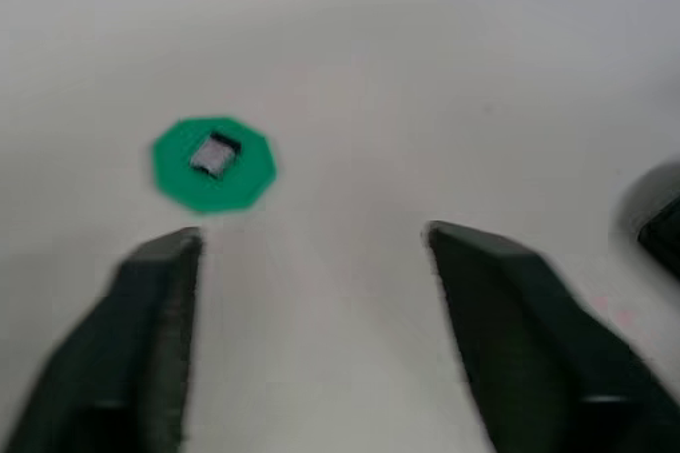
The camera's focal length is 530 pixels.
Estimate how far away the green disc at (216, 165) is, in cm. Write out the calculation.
Actual size ≈ 4.7 cm
Opposite edges: (154, 165), (274, 165)
Size in the image = 274 - 154 = 120 px
Distance = focal length × actual size / size in the image = 530 × 4.7 / 120 = 20.8 cm
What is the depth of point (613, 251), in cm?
21.1
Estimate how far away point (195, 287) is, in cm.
8.8
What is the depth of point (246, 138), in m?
0.217
